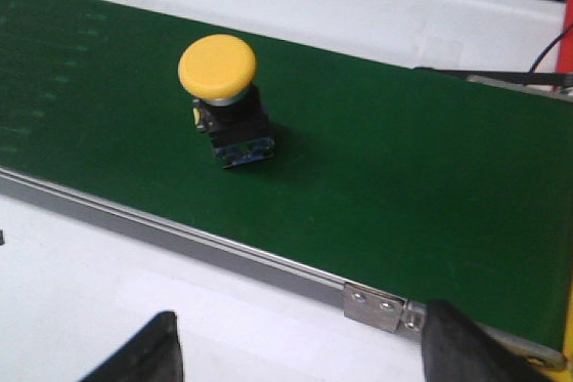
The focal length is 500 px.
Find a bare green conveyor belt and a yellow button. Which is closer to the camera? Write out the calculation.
Bare green conveyor belt: at (421, 185), depth ~ 29.1 cm
Yellow button: at (219, 65), depth ~ 23.4 cm
Compare the depths: 23.4 < 29.1
Answer: yellow button
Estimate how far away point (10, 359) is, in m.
0.34
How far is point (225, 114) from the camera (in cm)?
25.6
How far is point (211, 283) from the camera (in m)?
0.35
